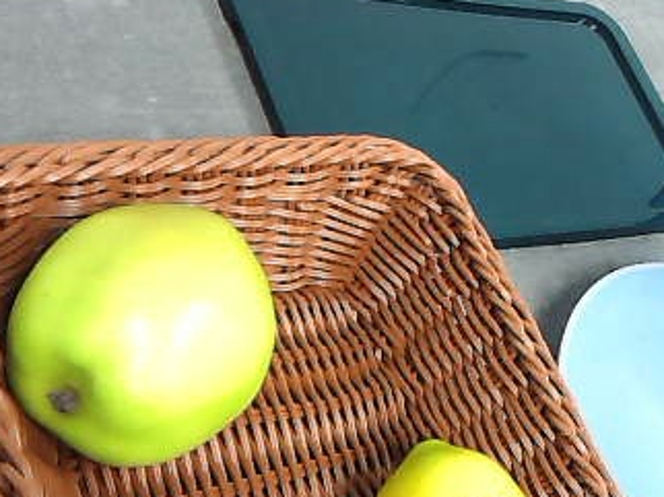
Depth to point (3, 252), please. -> From the viewpoint of this photo, point (3, 252) is 301 mm away.
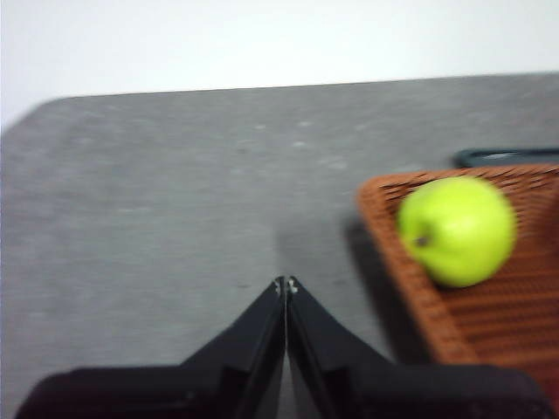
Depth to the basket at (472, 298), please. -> From the viewpoint of this photo, the basket at (472, 298) is 275 mm away.
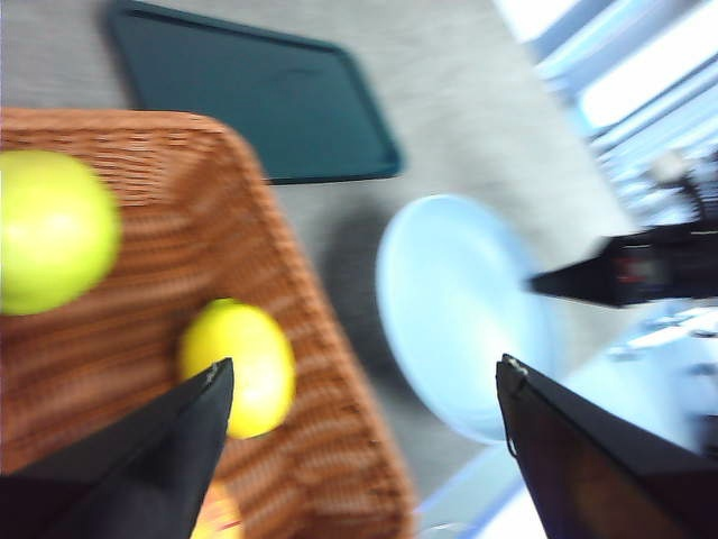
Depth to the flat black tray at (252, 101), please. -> From the viewpoint of this photo, the flat black tray at (252, 101) is 454 mm away.
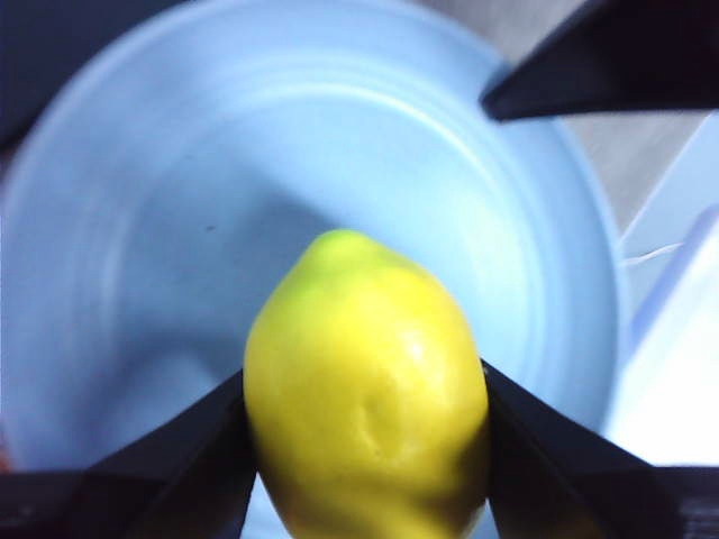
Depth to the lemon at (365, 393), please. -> From the viewpoint of this photo, the lemon at (365, 393) is 95 mm away.
